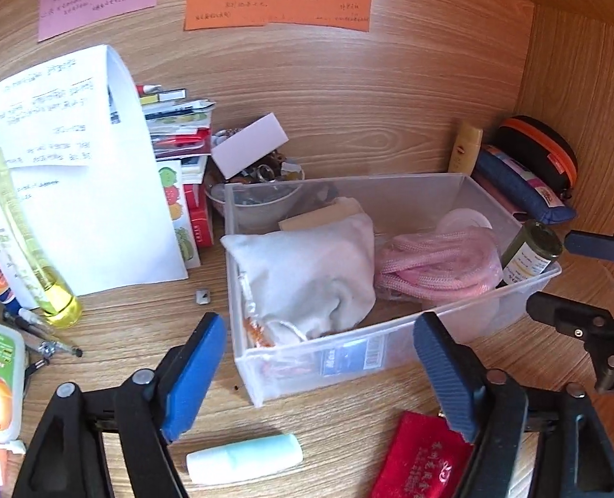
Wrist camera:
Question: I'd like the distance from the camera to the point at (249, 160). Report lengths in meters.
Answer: 0.271 meters

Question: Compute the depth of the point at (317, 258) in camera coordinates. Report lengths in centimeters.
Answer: 18.8 centimeters

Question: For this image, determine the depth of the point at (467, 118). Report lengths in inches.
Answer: 15.5 inches

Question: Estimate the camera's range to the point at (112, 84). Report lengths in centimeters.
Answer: 13.0 centimeters

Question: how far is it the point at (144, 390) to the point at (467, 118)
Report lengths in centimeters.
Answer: 51.0 centimeters

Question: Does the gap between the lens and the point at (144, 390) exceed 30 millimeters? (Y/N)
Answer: Y

